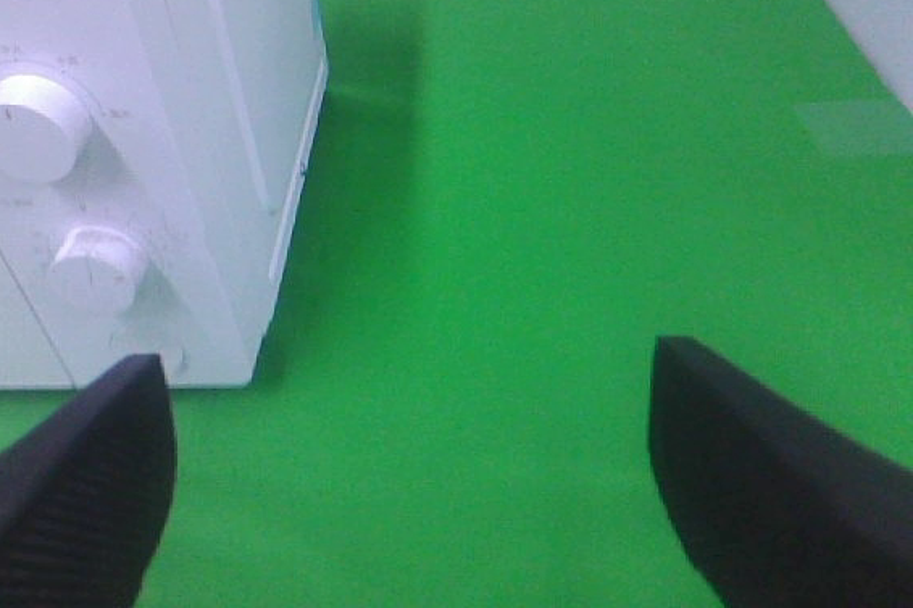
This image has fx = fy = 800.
### If the image were cropped to keep only x < width / 2, would the round button at (33, 128) be cut out?
no

### To centre the microwave at (104, 68) by trimming the frame, which side should I trim, left or right?
right

### Taking x to grow rightward, would the offset dx = x_object - x_centre for the microwave at (104, 68) be positive or negative?
negative

